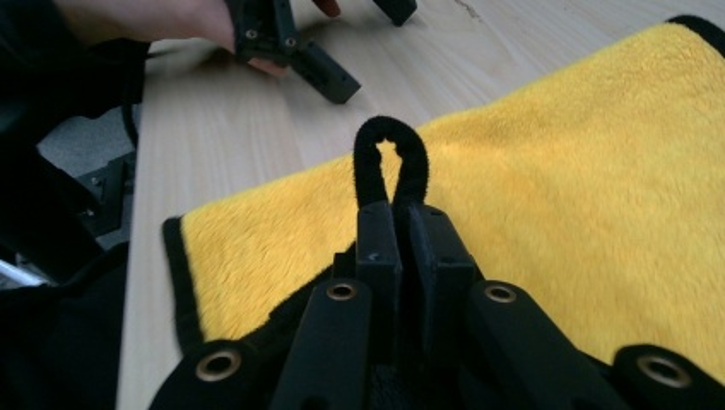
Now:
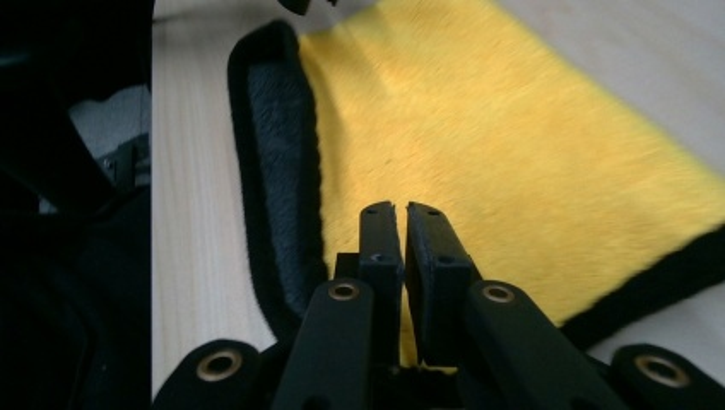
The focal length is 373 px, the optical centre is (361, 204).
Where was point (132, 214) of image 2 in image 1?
[109, 290]
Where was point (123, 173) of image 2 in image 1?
[112, 191]
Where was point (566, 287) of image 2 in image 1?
out of view
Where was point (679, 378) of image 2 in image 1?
on the gripper
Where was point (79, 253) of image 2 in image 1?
[46, 336]
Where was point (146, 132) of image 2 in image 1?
[138, 149]
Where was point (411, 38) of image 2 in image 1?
hidden
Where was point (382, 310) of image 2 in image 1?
on the gripper
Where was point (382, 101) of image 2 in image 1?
hidden
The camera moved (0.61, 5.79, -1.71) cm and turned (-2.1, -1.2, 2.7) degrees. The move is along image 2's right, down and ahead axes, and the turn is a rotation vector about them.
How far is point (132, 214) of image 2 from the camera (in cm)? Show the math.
In image 1: (109, 290)
Lens distortion: small
Without the rotation = (109, 290) rotated by (2.1, 1.2, -2.7) degrees = (126, 286)
Disparity in y = 286 - 214 = 72 px
Pixels from centre = 286 - 204 = 82 px
Depth = (focal length * move down - pixels from centre * move ahead) / disparity = (373 * 5.79 - 82 * (-1.71)) / 72 = (2159.67 - (-140.22)) / 72 = 2299.89 / 72 = 31.9 cm
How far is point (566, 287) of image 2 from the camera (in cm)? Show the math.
In image 1: out of view, so can't triangulate
Depth by eye ~ 9.6 cm
